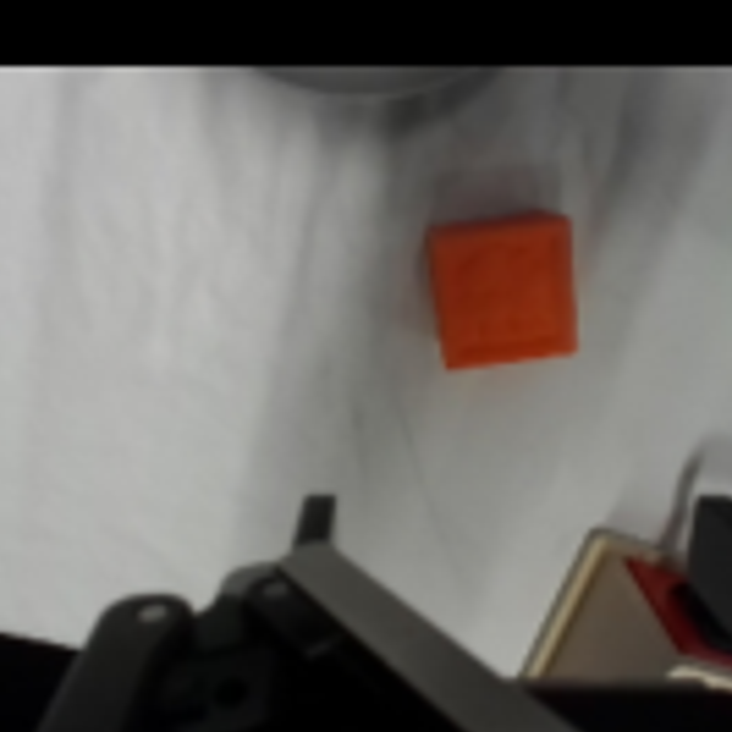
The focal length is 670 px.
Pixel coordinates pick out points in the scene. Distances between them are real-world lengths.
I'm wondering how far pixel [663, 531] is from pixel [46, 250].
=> 34.5 centimeters
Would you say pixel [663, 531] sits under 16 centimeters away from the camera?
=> Nope
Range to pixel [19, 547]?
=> 37.2 centimeters
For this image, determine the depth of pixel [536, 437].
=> 33.9 centimeters
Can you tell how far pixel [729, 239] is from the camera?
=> 31.0 centimeters
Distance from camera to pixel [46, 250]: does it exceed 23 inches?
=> Nope
